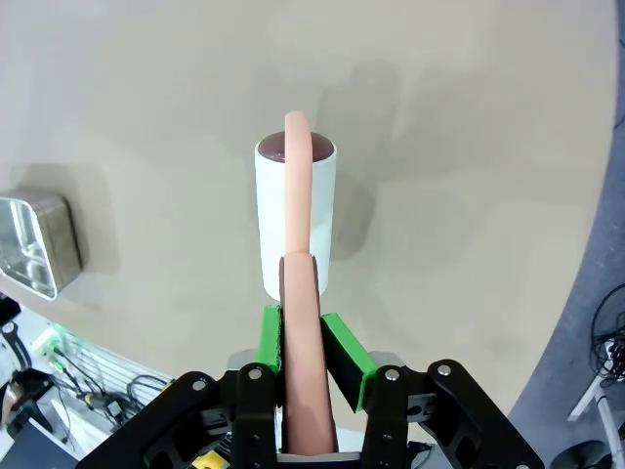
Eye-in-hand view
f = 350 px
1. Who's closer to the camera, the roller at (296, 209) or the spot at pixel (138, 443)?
the spot at pixel (138, 443)
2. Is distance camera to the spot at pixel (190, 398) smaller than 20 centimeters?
yep
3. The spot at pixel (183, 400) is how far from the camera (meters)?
0.092 meters
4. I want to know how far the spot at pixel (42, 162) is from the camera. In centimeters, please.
33.9 centimeters
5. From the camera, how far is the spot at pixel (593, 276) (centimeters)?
101.9 centimeters
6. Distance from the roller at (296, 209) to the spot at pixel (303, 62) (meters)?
0.131 meters
